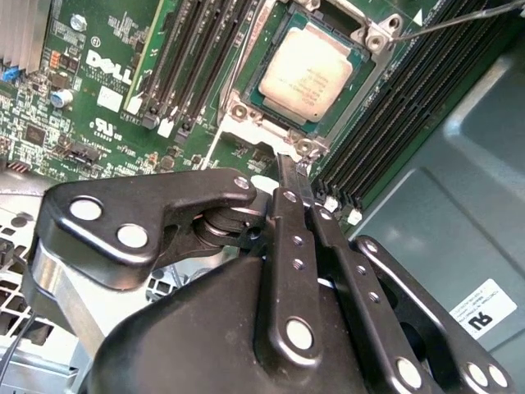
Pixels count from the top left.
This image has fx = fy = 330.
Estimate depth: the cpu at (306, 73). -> approx. 17.9 centimeters
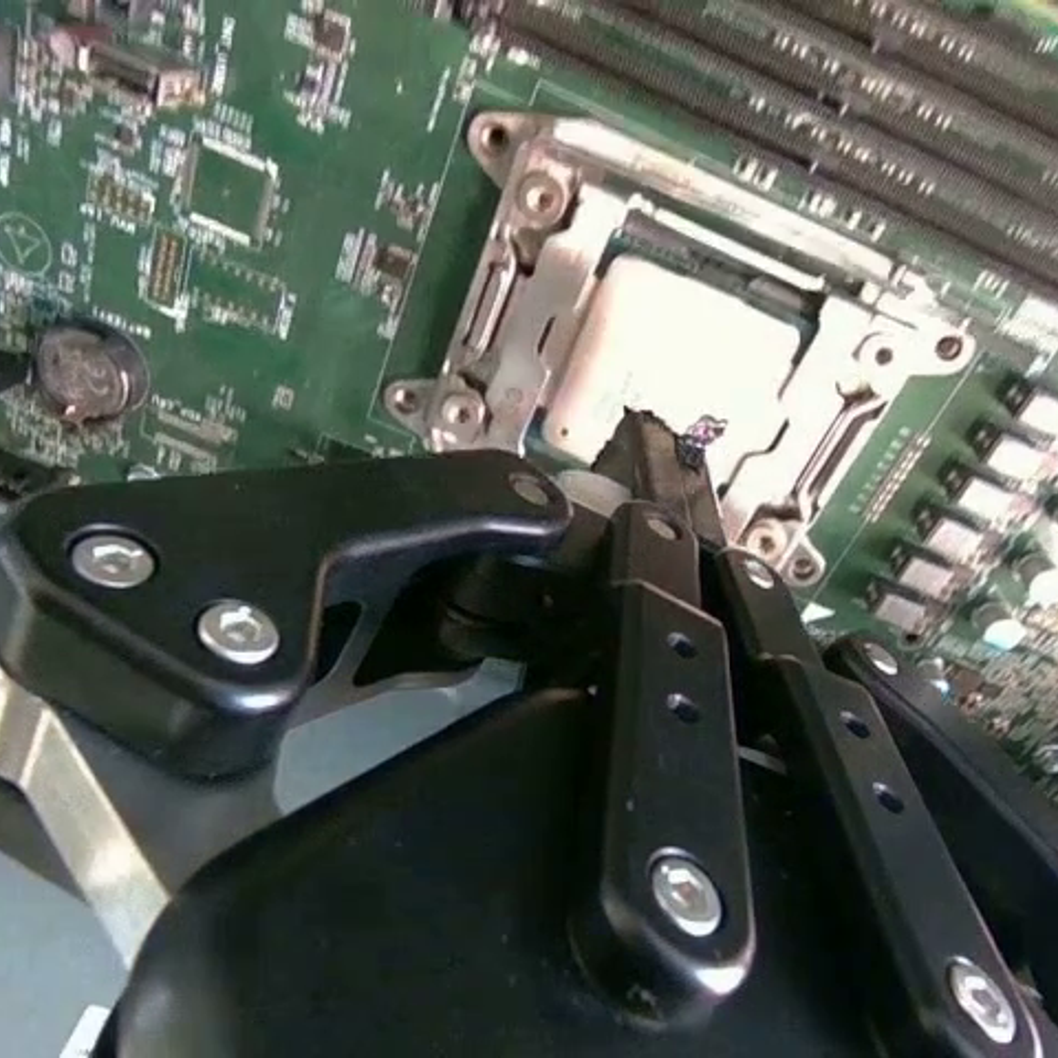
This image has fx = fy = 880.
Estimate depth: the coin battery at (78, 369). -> approx. 18.4 centimeters
